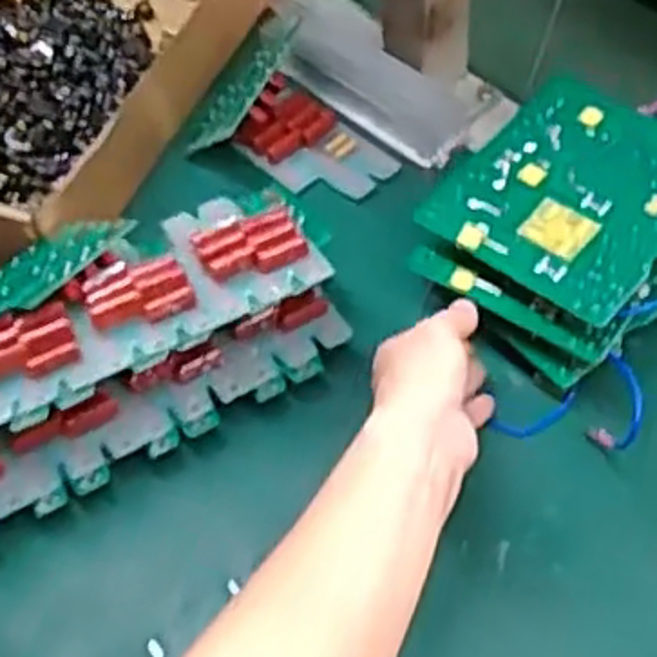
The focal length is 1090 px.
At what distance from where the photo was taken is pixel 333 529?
406mm

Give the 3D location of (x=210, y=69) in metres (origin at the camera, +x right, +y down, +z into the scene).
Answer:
(-0.078, -0.172, 0.709)

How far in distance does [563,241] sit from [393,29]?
0.209 meters

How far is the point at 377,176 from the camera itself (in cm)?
66.9

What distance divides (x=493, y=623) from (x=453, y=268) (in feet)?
0.577

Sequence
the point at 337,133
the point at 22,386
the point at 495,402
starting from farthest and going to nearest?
the point at 337,133, the point at 495,402, the point at 22,386

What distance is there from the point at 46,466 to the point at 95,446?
26 millimetres

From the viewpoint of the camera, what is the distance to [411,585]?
1.358 feet

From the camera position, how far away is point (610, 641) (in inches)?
19.93

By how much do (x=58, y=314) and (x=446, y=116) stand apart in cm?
27.5

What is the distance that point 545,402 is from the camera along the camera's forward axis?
1.869 ft

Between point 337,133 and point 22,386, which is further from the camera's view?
point 337,133

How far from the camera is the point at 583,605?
0.515 m

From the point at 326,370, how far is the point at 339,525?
177 mm

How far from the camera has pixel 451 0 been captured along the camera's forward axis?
0.645 m

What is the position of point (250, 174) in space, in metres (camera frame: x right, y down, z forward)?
(-0.051, -0.101, 0.701)

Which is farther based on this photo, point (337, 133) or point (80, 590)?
point (337, 133)

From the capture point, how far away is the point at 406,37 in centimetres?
66.6

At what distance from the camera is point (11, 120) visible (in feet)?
2.206

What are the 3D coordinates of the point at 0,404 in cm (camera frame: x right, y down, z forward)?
(-15.4, 3.5, 51.0)

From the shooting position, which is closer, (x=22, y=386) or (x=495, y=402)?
(x=22, y=386)

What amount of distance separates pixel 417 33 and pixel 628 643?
365mm

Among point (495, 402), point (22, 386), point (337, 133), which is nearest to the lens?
point (22, 386)
